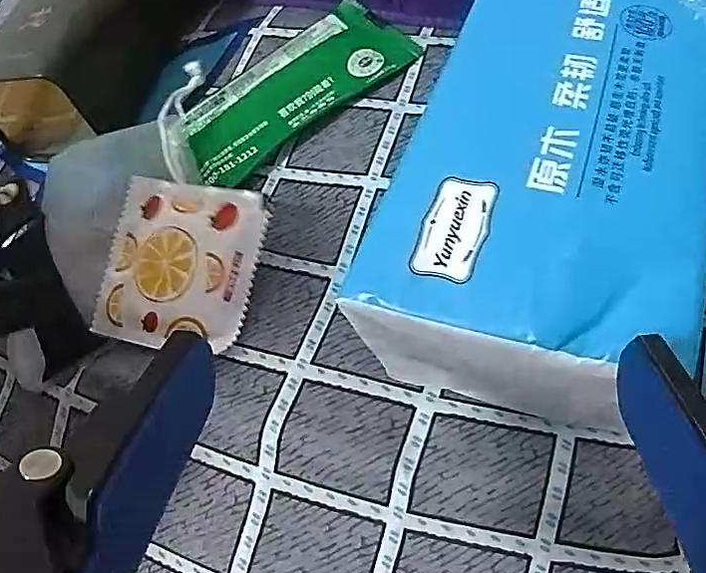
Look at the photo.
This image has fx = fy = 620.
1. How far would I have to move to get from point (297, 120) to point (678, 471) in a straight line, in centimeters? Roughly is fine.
roughly 21 centimeters
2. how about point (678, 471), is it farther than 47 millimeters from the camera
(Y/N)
Y
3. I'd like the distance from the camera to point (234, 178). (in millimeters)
Looks like 245 millimeters.
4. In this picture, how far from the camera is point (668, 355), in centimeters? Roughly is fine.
Depth: 10 centimeters.
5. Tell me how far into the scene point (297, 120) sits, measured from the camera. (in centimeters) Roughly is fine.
Around 25 centimeters.
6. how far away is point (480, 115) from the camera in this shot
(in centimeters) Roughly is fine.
Approximately 16 centimeters.
